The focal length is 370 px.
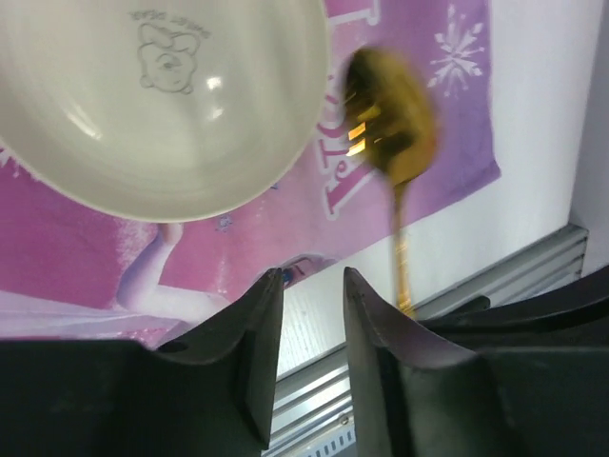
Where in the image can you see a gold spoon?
(390, 133)

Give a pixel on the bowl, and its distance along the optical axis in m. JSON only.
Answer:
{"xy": [163, 95], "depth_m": 0.229}

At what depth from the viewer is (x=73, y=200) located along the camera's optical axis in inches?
8.96

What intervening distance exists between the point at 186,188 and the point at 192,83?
6.8 centimetres

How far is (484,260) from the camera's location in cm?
45.7

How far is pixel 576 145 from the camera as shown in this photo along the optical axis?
461mm

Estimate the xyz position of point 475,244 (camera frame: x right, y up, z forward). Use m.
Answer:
(0.195, -0.018, 0.436)

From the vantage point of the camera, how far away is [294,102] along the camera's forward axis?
261mm

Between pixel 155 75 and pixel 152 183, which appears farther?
pixel 152 183

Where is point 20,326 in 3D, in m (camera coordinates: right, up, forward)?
(-0.187, -0.063, 0.238)

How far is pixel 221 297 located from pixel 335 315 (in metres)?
0.125

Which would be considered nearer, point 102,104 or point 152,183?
point 102,104

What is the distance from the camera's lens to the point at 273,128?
26.5 cm

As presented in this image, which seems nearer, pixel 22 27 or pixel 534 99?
pixel 22 27

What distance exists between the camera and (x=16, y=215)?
0.217 meters

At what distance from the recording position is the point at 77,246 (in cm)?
23.8

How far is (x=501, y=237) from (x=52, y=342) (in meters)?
0.497

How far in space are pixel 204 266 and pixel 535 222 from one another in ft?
1.396

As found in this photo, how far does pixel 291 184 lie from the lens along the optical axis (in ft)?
0.962
